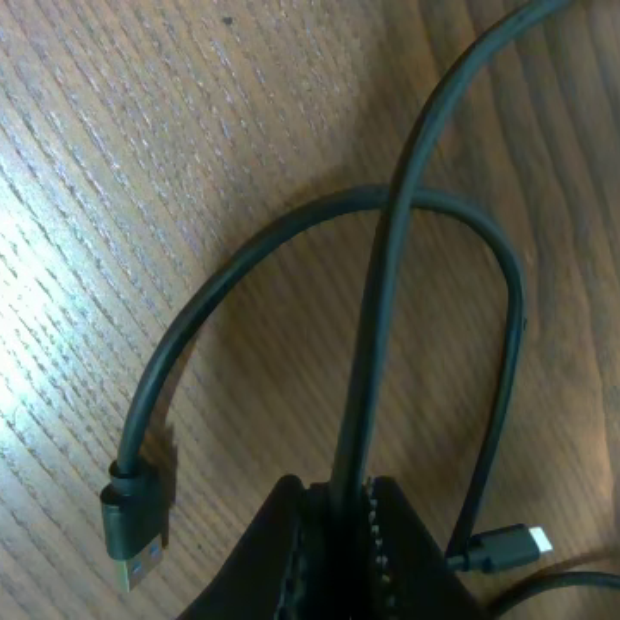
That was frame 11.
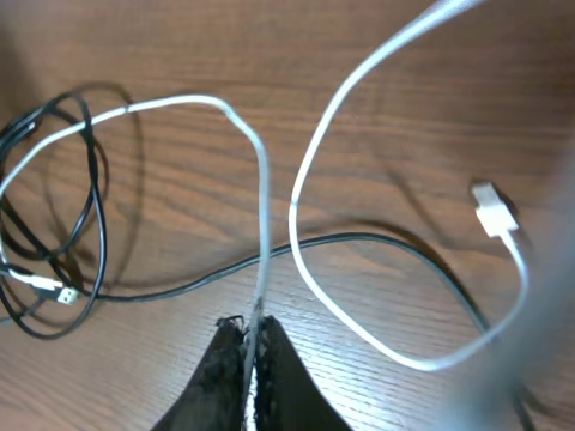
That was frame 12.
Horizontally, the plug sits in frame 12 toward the right.
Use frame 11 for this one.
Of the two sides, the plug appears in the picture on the left.
